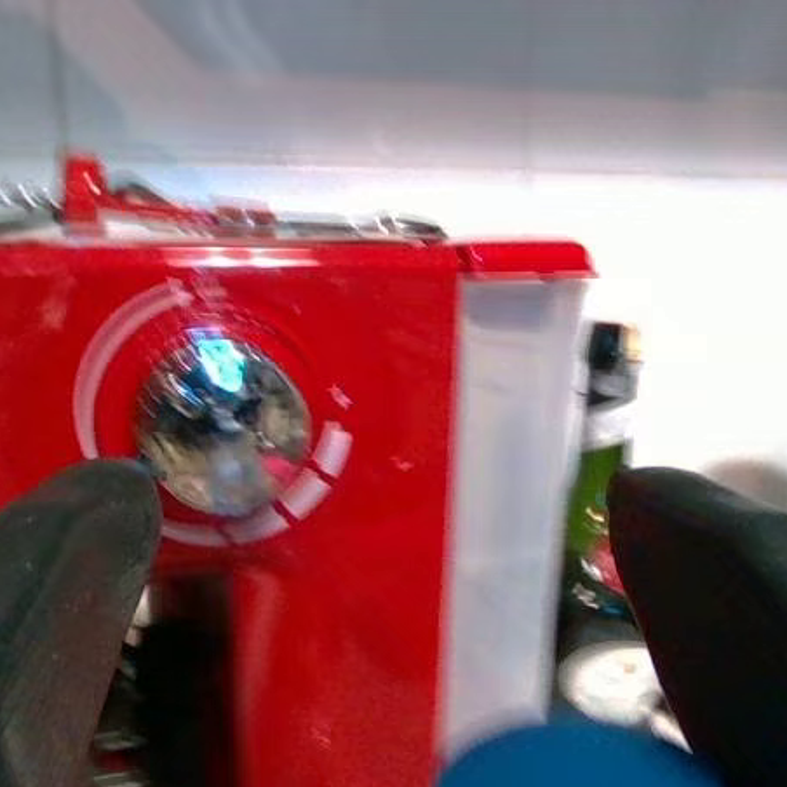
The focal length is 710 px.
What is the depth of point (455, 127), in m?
0.446
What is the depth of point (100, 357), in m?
0.191
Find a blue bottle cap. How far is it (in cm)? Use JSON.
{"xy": [580, 775], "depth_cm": 7.8}
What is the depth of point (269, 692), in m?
0.234
